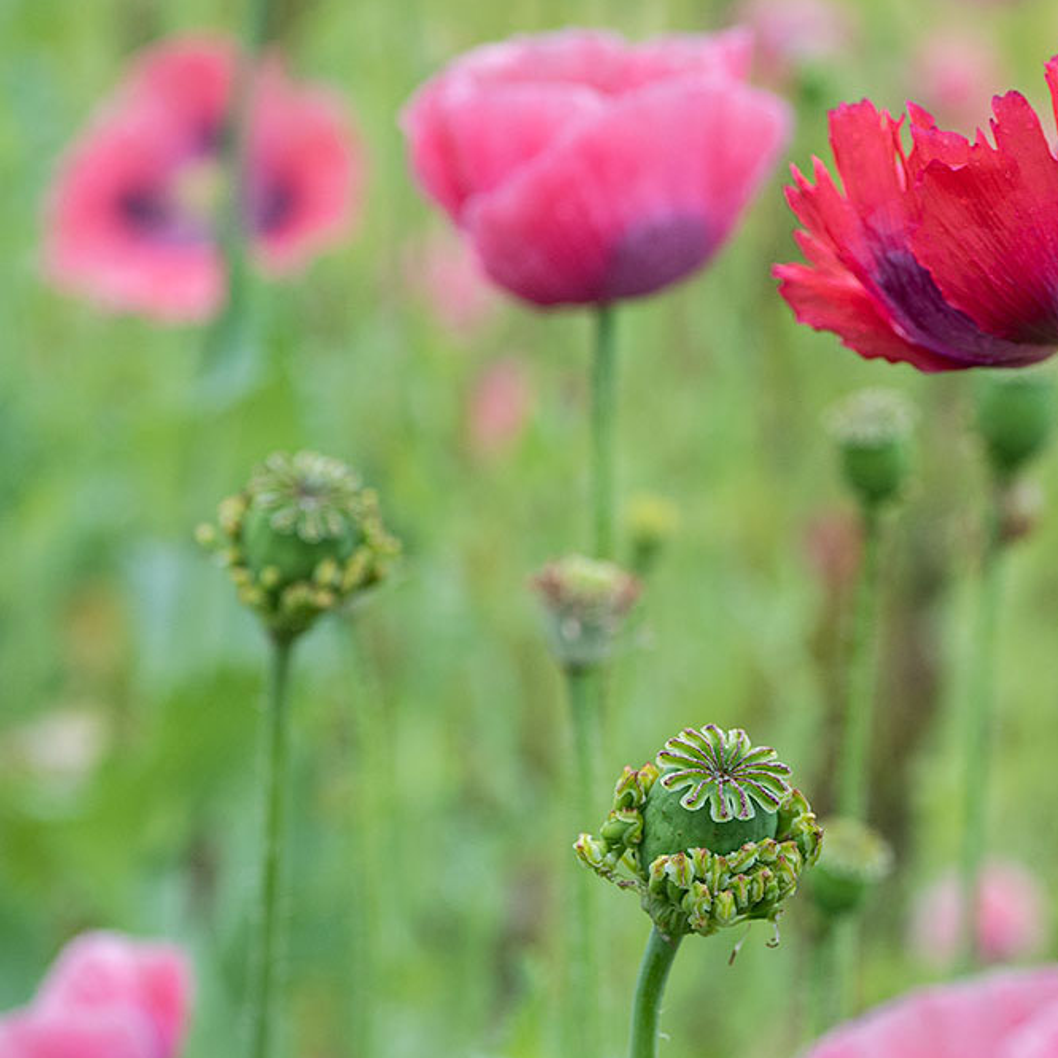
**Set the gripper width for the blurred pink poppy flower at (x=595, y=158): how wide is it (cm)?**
8.2 cm.

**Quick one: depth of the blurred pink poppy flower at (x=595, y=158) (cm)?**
63.4 cm.

